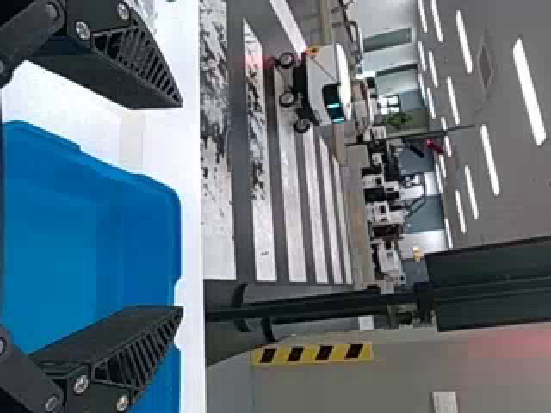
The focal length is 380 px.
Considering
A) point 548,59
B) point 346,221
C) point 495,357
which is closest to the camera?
point 495,357

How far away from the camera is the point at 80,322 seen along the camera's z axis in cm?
45.6

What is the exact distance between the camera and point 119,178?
0.431 meters

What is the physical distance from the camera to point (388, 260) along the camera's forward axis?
9.135 meters

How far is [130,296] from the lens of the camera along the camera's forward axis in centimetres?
49.4

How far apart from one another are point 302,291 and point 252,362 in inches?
53.64

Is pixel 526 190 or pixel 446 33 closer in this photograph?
pixel 526 190

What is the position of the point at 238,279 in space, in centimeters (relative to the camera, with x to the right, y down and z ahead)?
(-23.6, 47.9, 248.9)

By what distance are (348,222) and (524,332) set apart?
16.725 ft

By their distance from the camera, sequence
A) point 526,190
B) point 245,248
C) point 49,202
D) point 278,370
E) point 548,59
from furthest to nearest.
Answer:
point 526,190 > point 548,59 > point 245,248 > point 278,370 > point 49,202

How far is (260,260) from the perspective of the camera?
2877 mm

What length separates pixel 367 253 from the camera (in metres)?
7.810

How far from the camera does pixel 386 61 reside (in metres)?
7.959

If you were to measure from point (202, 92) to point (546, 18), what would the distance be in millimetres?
3580

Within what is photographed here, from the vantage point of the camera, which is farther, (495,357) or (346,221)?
(346,221)

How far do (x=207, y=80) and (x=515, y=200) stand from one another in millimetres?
4777

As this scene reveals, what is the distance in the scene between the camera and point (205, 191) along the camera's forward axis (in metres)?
2.263

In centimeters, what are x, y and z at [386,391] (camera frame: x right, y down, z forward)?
(65.2, 109.0, 213.6)

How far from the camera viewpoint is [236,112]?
2.850 meters

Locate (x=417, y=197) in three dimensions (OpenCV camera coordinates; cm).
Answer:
(366.8, -24.6, 932.7)

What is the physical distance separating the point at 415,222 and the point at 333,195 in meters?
4.438

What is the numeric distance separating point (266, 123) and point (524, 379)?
2712 mm

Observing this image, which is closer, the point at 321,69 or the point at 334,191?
the point at 321,69
